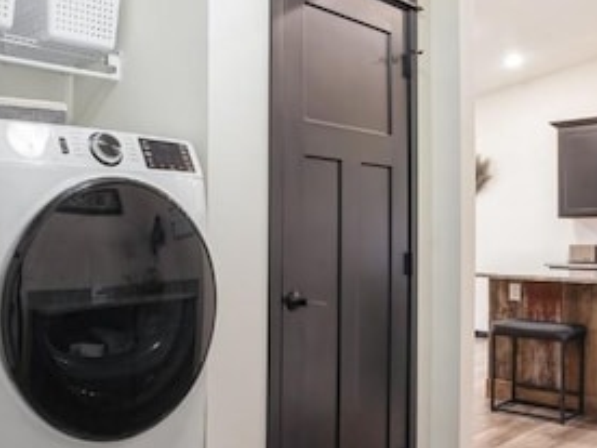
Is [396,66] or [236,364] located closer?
[236,364]

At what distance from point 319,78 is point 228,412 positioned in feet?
3.83

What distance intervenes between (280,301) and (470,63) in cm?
141

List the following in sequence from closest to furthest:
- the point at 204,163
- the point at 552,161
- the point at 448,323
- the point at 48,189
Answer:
1. the point at 48,189
2. the point at 204,163
3. the point at 448,323
4. the point at 552,161

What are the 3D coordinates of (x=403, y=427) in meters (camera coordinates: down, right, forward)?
(0.81, 0.39, 2.78)

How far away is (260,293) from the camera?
211 centimetres

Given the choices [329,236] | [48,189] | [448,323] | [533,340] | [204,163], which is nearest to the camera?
[48,189]

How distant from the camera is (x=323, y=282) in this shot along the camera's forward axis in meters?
2.38

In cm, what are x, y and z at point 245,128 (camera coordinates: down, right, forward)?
(-29, -17, 206)

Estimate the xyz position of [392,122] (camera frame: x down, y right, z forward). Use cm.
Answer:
(-39, 34, 273)

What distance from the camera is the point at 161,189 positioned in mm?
1683

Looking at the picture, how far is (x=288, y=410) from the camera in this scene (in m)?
2.23

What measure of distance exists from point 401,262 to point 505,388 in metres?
2.39

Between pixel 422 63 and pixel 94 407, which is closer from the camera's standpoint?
pixel 94 407

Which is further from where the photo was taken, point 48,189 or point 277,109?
point 277,109

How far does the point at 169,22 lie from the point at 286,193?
0.66m

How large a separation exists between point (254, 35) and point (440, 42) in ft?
3.57

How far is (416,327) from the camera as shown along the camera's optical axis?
284cm

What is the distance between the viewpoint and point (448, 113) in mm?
2896

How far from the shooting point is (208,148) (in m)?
1.93

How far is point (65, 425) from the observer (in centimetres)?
144

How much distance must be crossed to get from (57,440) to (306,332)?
1041 millimetres

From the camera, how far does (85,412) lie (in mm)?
1476
